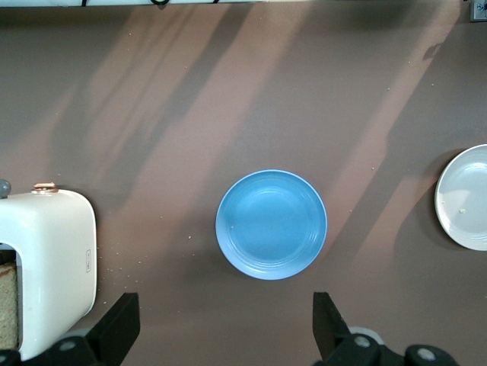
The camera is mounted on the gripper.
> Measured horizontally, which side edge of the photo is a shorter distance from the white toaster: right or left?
Left
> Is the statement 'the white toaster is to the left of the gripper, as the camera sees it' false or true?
True
